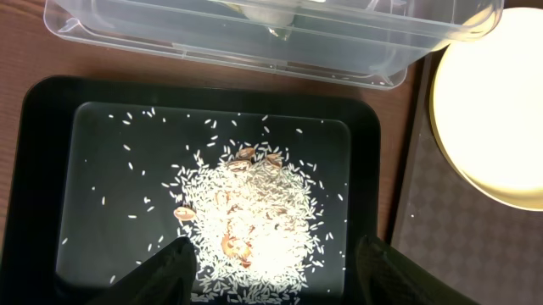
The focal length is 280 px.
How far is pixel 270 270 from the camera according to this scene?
9.38 inches

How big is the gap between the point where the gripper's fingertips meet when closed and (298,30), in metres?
0.15

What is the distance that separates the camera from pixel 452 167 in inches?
10.01

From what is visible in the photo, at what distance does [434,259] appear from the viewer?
24.8cm

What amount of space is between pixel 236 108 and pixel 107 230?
5.98 inches

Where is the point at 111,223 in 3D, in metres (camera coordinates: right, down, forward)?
(-0.139, 0.060, 0.234)

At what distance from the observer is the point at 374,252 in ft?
0.27

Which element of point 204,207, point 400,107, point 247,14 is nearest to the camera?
point 247,14

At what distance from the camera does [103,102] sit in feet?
0.79

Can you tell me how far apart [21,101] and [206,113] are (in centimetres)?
16.3

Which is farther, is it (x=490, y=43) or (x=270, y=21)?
(x=490, y=43)

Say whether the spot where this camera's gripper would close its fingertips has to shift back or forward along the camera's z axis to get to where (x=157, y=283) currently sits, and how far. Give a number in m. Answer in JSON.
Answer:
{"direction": "back", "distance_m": 0.027}

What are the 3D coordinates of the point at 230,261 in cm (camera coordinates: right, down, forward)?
(-3.7, 9.3, 23.7)

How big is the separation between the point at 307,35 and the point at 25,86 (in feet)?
0.82

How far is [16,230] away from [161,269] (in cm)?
20.4

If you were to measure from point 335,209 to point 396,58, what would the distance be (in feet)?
0.44

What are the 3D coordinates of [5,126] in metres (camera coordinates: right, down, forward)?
(-0.233, -0.023, 0.238)

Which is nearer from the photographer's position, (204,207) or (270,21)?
(270,21)

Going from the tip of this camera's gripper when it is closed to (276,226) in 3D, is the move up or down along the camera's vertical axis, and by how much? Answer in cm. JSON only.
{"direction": "down", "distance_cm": 3.0}

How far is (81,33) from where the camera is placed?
0.24 m

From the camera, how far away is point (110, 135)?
24.0 centimetres

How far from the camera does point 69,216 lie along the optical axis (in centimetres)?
23.3

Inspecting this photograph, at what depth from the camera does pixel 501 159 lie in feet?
0.84

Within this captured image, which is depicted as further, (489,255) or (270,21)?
(489,255)

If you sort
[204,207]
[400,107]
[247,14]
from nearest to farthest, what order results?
[247,14] → [204,207] → [400,107]

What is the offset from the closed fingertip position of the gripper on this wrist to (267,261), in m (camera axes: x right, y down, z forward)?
(-0.004, 0.060, 0.143)

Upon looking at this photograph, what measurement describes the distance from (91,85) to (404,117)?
27.1cm
